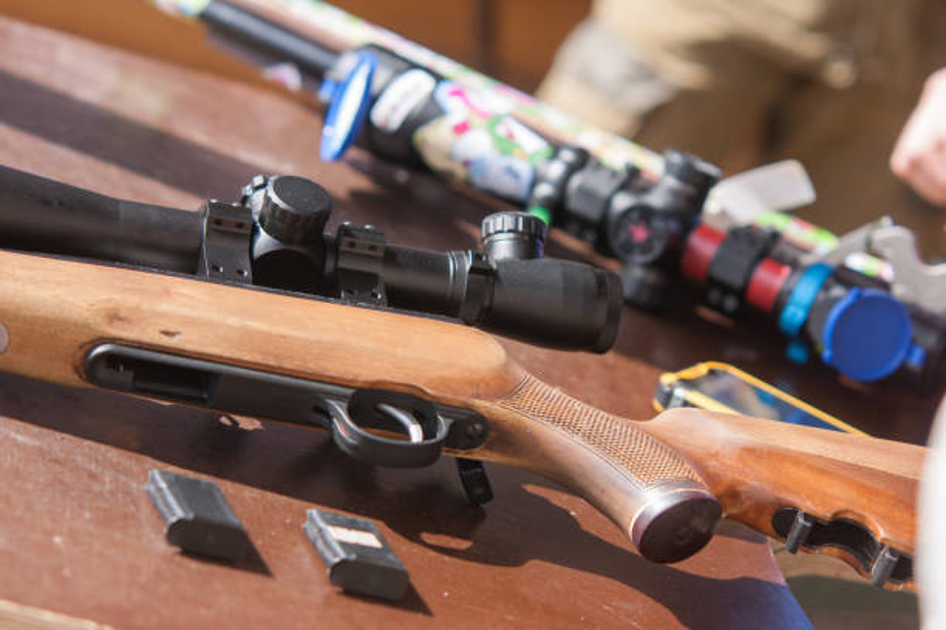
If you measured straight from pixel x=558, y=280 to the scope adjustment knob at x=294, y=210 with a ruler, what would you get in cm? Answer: 14.3
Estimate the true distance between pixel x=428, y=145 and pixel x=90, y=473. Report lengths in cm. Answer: 44.0
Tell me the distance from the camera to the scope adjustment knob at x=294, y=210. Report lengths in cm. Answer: 72.6
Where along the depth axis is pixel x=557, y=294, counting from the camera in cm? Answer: 79.2
